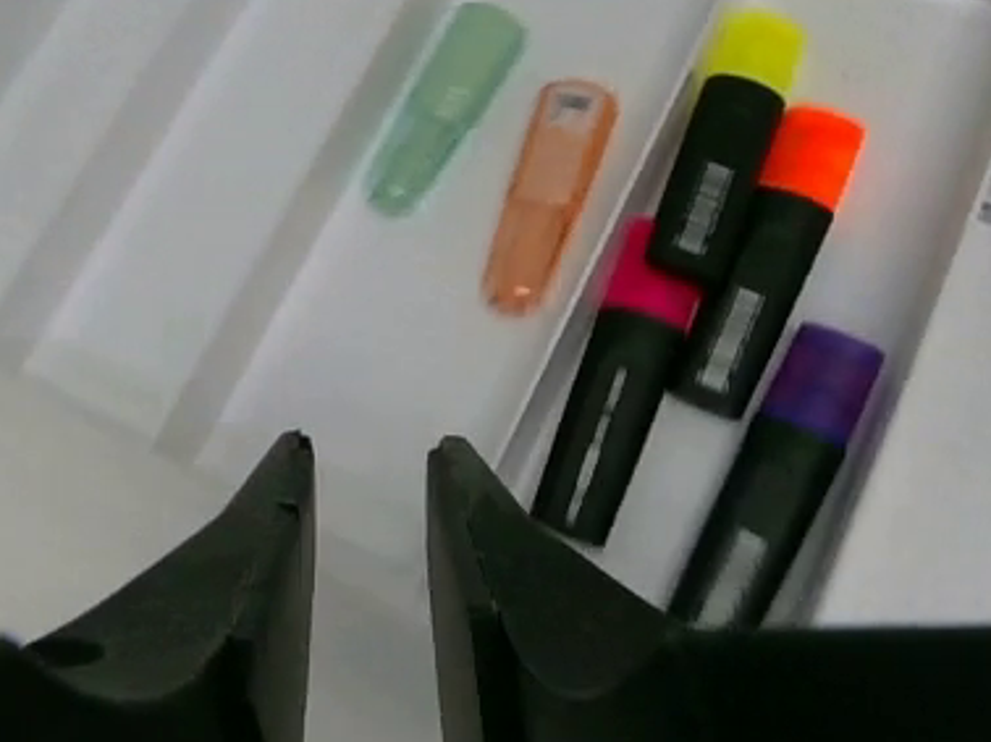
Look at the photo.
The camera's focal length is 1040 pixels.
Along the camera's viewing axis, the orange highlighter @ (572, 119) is 13.7 in out.
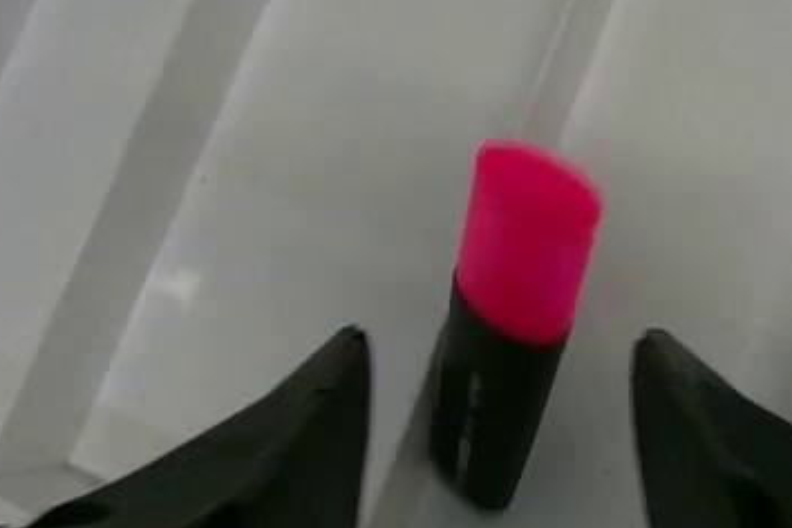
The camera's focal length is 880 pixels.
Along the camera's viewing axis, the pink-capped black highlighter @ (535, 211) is 6.8 in out.
